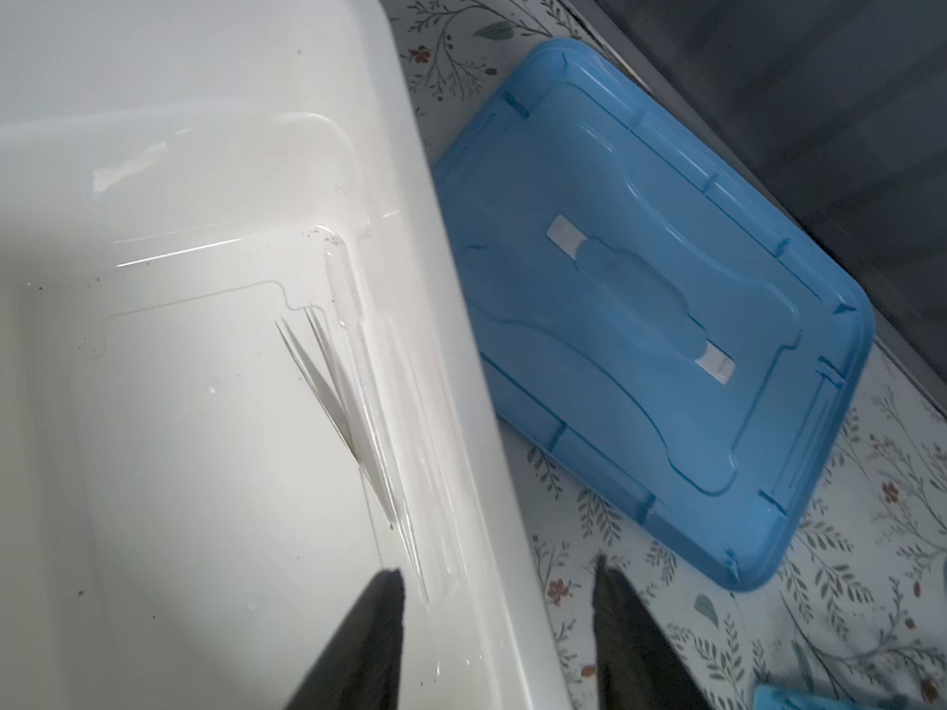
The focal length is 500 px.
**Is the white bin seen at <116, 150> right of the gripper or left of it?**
left

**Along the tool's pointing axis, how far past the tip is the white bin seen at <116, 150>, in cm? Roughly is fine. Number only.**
16

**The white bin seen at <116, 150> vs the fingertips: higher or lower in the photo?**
higher

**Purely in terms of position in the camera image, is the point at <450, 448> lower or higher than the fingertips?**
higher

